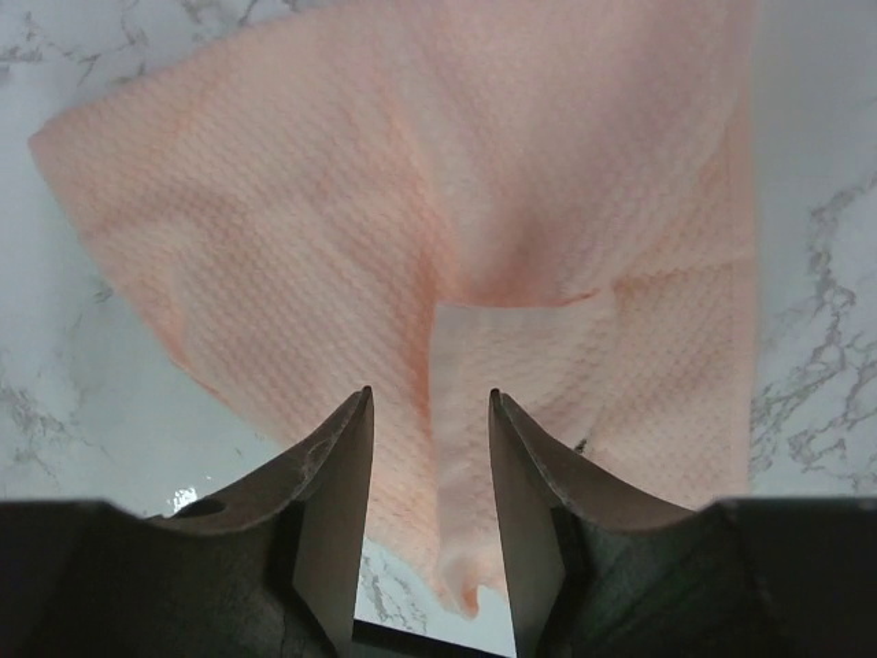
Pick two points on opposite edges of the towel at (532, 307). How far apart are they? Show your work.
Real size ≈ 23.2 cm
Endpoints: (137, 309), (753, 306)
Size in pixels = √((753 − 137)² + (309 − 306)²) = 616 px
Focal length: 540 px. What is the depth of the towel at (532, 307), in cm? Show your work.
Distance = focal length × real size / size in pixels = 540 × 23.2 / 616 = 20.3 cm
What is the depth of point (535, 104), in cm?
17.9
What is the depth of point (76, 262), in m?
0.228
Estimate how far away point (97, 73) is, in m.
0.203
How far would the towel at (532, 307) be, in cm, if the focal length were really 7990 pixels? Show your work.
Distance = focal length × real size / size in pixels = 7990 × 23.2 / 616 = 300.9 cm
